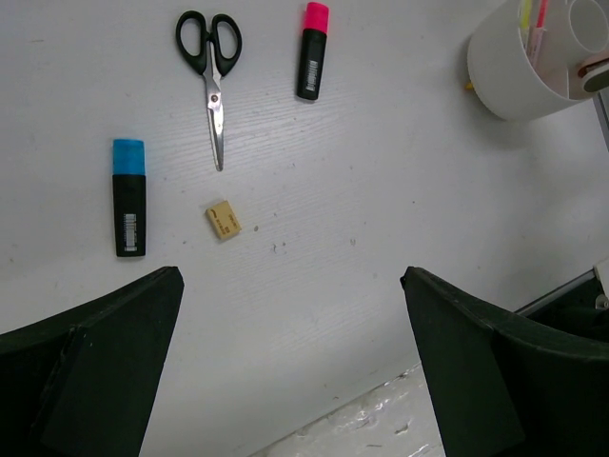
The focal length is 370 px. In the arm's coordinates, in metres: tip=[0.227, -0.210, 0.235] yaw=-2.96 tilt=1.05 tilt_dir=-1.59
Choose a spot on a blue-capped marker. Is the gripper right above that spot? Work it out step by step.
Blue-capped marker: at (127, 151)
Where the gripper would land: (224, 277)
Error right in the picture ≈ -0.088 m
Error up in the picture ≈ 0.111 m
Picture right, in the arm's axes = (cos(yaw), sin(yaw)) = (cos(-2.96), sin(-2.96)) = (-0.984, -0.181)
Picture up, in the arm's axes = (-sin(yaw), cos(yaw)) = (0.181, -0.984)
Move = error right × picture right + error up × picture up = -0.088 × (-0.984, -0.181) + 0.111 × (0.181, -0.984) = (0.107, -0.093) m
Goal = tip + move = (0.227, -0.210) + (0.107, -0.093) = (0.334, -0.303) m
Length of the move = √(0.107² + (-0.093)²) = 0.142 m
Lined up (within 0.02 m)? 0.142 ≥ 0.02, so no
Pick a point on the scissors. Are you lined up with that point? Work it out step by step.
Scissors: at (221, 66)
Where the gripper would land: (224, 277)
Error right in the picture ≈ -0.010 m
Error up in the picture ≈ 0.209 m
Picture right, in the arm's axes = (cos(yaw), sin(yaw)) = (cos(-2.96), sin(-2.96)) = (-0.984, -0.181)
Picture up, in the arm's axes = (-sin(yaw), cos(yaw)) = (0.181, -0.984)
Move = error right × picture right + error up × picture up = -0.010 × (-0.984, -0.181) + 0.209 × (0.181, -0.984) = (0.048, -0.204) m
Goal = tip + move = (0.227, -0.210) + (0.048, -0.204) = (0.275, -0.414) m
Length of the move = √(0.048² + (-0.204)²) = 0.210 m
Lined up (within 0.02 m)? 0.210 ≥ 0.02, so no
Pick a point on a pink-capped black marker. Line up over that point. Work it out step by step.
Pink-capped black marker: at (309, 81)
Where the gripper would land: (224, 277)
Error right in the picture ≈ 0.082 m
Error up in the picture ≈ 0.207 m
Picture right, in the arm's axes = (cos(yaw), sin(yaw)) = (cos(-2.96), sin(-2.96)) = (-0.984, -0.181)
Picture up, in the arm's axes = (-sin(yaw), cos(yaw)) = (0.181, -0.984)
Move = error right × picture right + error up × picture up = 0.082 × (-0.984, -0.181) + 0.207 × (0.181, -0.984) = (-0.043, -0.219) m
Goal = tip + move = (0.227, -0.210) + (-0.043, -0.219) = (0.184, -0.429) m
Length of the move = √((-0.043)² + (-0.219)²) = 0.223 m
Lined up before the move (within 0.02 m)? 0.223 ≥ 0.02, so no
